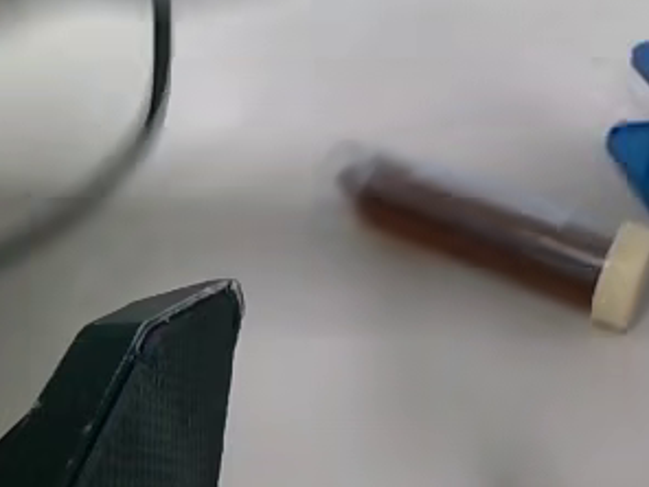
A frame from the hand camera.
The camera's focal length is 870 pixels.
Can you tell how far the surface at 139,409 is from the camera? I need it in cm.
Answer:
It's 7.5 cm away.
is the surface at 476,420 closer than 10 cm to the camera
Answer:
nope
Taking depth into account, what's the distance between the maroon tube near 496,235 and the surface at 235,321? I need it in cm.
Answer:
My estimate is 18.0 cm.
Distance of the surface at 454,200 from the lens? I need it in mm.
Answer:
Roughly 283 mm.
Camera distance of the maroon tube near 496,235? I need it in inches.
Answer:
The camera is 10.8 in from the maroon tube near 496,235.
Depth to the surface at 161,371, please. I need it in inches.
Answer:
3.2 in from the camera.
